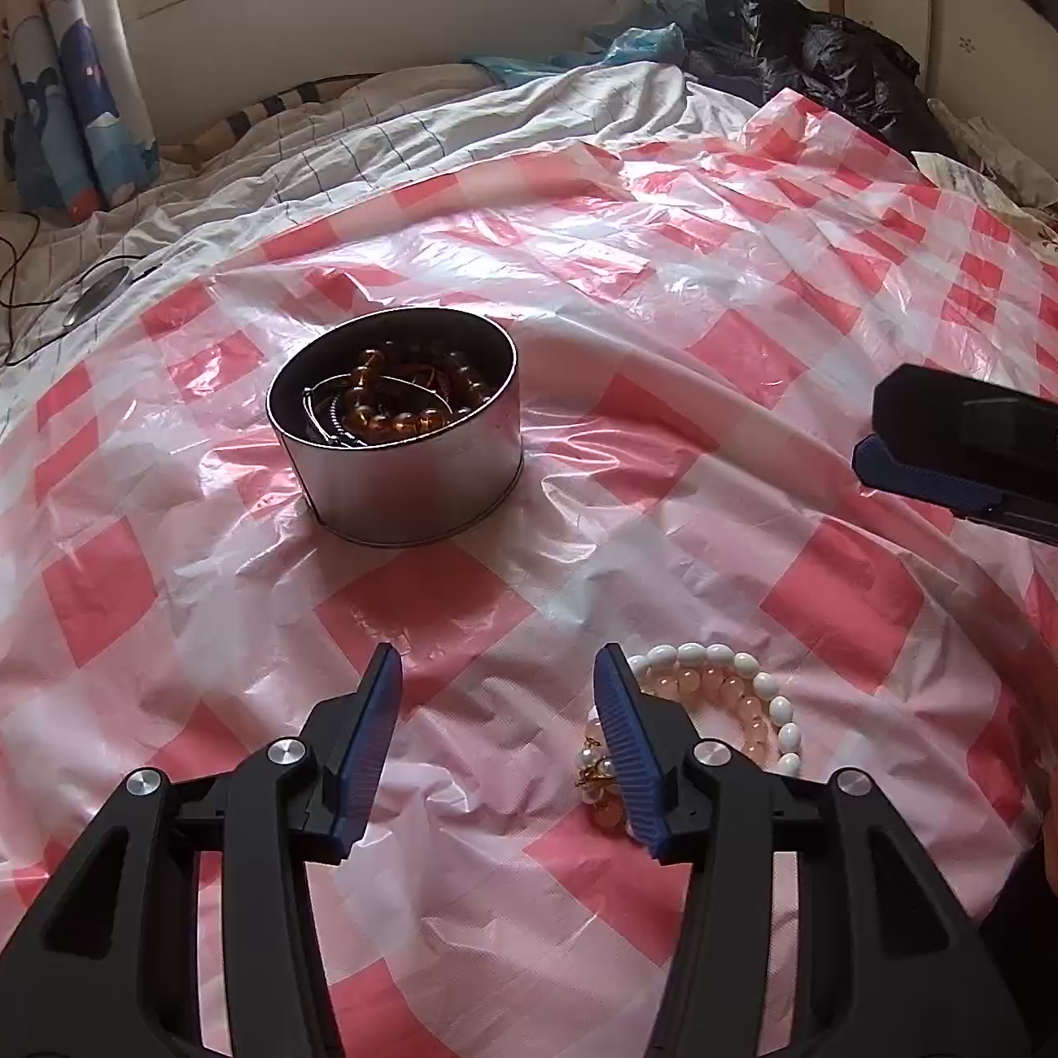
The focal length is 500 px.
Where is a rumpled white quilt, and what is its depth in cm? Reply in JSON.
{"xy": [415, 146], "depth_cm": 50.6}
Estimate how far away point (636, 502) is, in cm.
18.6
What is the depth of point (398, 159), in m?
0.50
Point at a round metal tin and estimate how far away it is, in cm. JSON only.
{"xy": [408, 496], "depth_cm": 17.1}
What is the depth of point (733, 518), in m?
0.18
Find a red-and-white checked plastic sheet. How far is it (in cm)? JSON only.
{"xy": [89, 587], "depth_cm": 17.4}
